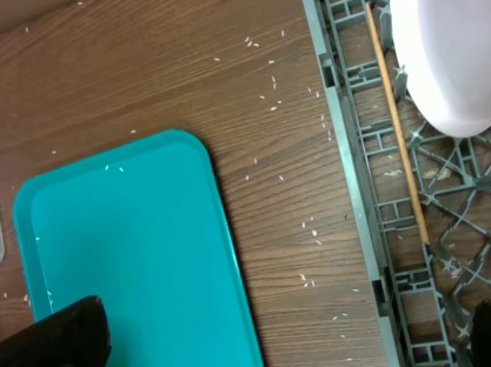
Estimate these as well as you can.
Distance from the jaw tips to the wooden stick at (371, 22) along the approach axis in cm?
Close to 33.7 centimeters.
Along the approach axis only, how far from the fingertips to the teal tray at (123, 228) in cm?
Still 33.8 centimeters.
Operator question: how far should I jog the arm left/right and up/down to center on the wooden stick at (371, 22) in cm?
The offset is 8.0 centimeters to the right and 5.5 centimeters up.
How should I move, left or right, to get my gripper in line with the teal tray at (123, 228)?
That's left.
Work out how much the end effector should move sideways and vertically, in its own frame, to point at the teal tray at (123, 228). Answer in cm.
To center the teal tray at (123, 228) on the tool axis, the gripper moves 21.2 centimeters to the left and 18.7 centimeters down.
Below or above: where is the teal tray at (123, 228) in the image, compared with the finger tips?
The teal tray at (123, 228) appears above the finger tips in the image.
